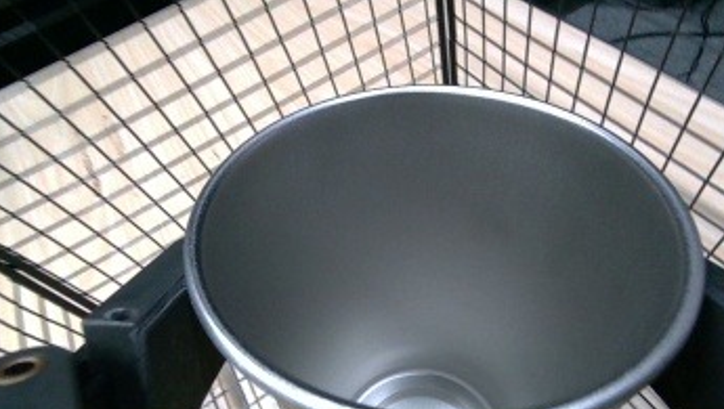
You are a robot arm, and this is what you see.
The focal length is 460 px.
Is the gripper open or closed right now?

The gripper's dark jaws are apart, with a round metal container between them.

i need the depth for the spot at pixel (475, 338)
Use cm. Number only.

13.2

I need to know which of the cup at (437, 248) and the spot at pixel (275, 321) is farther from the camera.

cup at (437, 248)

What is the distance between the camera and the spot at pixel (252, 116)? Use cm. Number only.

31.8

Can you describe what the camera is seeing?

A round, grey metal container fills much of the view, seen from above with its inside looking empty. Dark gripper parts are on either side of it. Behind it are thin black wire grids and pale wood, with shadows of the wires falling across the wood.

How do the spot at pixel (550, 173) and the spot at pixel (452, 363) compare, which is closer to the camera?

spot at pixel (550, 173)

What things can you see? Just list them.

A metal container, black wire grids, pale wood, dark gripper parts

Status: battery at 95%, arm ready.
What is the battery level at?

The battery is at 95%.

